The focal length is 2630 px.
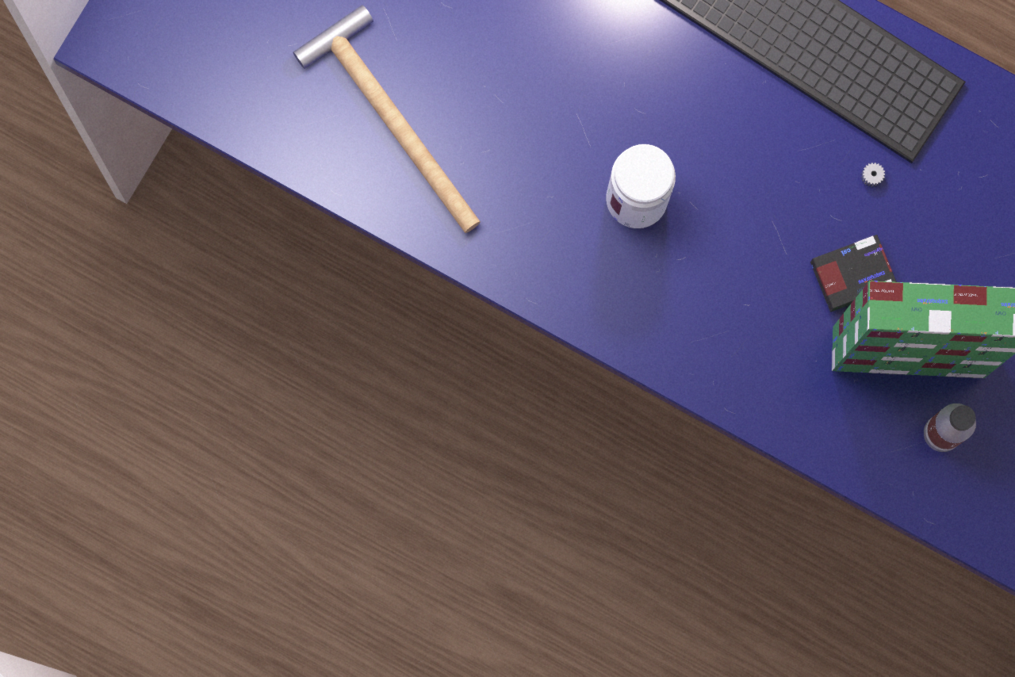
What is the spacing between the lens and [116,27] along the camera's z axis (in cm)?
344.6

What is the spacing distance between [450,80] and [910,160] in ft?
1.998

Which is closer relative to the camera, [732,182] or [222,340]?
[732,182]

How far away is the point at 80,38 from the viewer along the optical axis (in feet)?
11.296

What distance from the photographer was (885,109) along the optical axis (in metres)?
3.429

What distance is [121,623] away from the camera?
13.528 feet

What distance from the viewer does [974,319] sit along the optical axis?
10.126ft

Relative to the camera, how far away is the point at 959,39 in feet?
14.147

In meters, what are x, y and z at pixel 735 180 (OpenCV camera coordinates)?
(0.297, -0.206, 3.426)

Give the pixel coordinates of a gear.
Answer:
(871, 178)

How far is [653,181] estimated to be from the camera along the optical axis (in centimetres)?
327.3

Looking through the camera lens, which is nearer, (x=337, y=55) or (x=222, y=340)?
(x=337, y=55)

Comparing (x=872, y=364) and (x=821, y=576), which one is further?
(x=821, y=576)

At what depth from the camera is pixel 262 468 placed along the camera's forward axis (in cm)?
417.0

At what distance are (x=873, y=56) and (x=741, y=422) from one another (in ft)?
1.683

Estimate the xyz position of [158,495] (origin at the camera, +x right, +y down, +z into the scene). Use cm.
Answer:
(-55.1, 24.9, 415.9)

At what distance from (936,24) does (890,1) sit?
0.270 feet

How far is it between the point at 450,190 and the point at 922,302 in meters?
0.654

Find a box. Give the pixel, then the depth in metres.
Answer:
(851, 271), 3.381 metres
